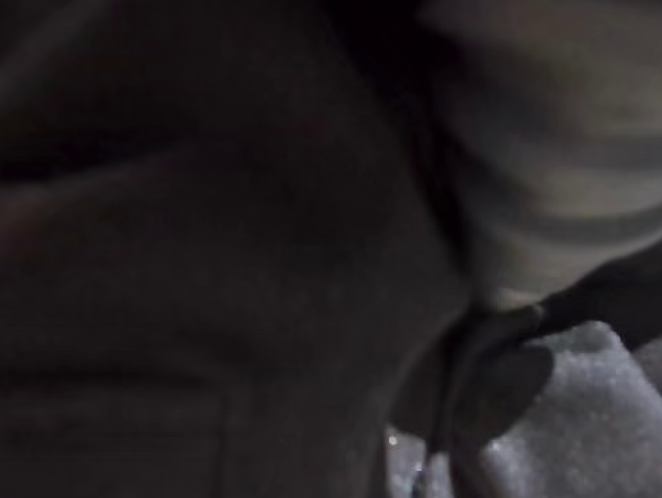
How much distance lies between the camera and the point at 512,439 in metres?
0.085

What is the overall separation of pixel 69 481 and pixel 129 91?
0.054 metres

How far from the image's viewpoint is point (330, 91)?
0.245ft

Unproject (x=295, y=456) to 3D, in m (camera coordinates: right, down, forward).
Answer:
(-0.005, 0.031, 0.059)

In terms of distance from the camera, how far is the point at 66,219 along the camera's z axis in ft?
0.188

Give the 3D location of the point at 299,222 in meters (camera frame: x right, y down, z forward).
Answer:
(-0.005, -0.004, 0.070)

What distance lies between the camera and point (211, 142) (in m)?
0.069

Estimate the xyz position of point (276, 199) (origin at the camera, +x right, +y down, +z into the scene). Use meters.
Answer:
(-0.009, -0.008, 0.069)

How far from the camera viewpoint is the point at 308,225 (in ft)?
0.229

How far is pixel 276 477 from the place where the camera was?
57 millimetres

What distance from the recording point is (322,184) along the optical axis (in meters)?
0.072

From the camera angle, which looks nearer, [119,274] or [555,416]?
[119,274]

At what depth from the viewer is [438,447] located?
89 mm

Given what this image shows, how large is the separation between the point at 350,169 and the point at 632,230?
0.155ft

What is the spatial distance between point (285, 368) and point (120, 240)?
0.029 m

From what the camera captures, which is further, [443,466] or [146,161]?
[443,466]

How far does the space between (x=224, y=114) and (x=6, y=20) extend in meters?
0.040

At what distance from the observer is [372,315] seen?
0.234 feet
